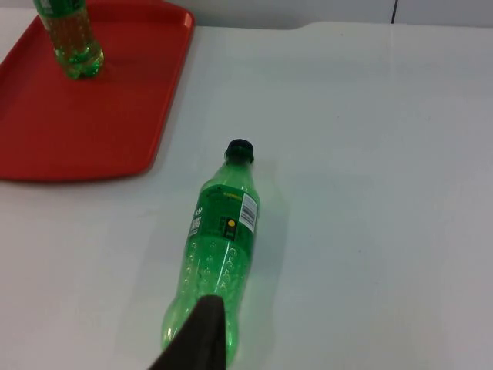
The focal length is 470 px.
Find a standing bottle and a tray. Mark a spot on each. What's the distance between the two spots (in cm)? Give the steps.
Standing bottle: at (70, 39), depth ≈ 61.0 cm
Tray: at (85, 116), depth ≈ 60.5 cm
Offset in the image plane ≈ 10.1 cm
Depth offset = 61.0 − 60.5 = 0.5 cm
Straight-line distance = √(offset in the image plane² + depth offset²) = √(10.1² + 0.5²) = 10.1 cm
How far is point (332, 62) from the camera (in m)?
0.660
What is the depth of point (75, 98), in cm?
63.0
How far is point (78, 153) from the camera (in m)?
0.560
